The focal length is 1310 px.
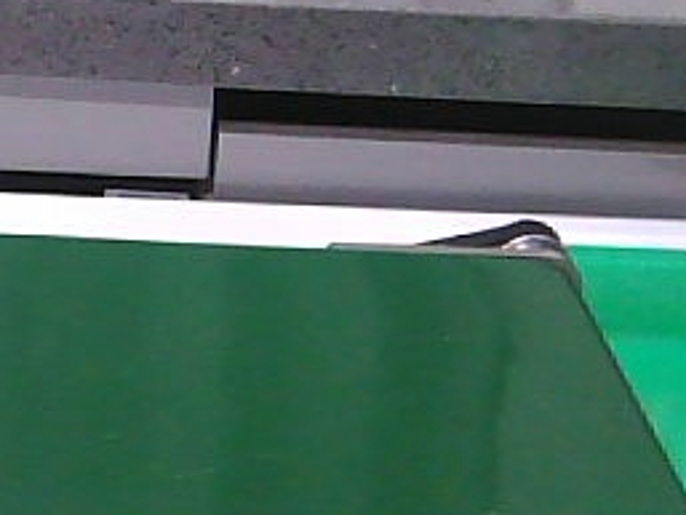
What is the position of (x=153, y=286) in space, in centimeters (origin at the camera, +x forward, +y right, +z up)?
(37.8, -5.5, -0.9)

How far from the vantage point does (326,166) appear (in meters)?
0.60

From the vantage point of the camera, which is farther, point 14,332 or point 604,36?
point 604,36

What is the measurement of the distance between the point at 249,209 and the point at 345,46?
8.7 centimetres

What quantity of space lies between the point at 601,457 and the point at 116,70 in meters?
0.30

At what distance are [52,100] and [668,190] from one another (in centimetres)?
28.5

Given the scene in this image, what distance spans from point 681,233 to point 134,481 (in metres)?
0.38

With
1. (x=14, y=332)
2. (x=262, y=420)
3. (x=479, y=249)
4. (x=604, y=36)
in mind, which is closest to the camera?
(x=262, y=420)

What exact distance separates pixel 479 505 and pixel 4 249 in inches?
6.55

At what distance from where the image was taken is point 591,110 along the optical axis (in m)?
0.61

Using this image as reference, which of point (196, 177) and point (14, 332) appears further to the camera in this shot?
point (196, 177)

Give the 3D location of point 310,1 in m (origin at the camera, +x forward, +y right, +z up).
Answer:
(0.558, -0.014, 0.108)

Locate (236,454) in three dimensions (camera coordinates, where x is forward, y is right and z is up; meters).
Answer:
(0.313, -0.025, -0.047)

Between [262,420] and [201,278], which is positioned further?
[201,278]

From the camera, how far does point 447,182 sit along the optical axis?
0.61 meters

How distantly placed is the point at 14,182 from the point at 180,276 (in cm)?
23.1

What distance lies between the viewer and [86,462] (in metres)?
0.30

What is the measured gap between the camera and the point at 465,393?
34.7 centimetres

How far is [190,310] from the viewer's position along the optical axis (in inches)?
14.50

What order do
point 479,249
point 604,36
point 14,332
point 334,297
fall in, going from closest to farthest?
point 14,332
point 334,297
point 479,249
point 604,36

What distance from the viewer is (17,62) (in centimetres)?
54.7

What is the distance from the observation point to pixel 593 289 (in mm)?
510

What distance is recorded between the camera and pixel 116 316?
361mm
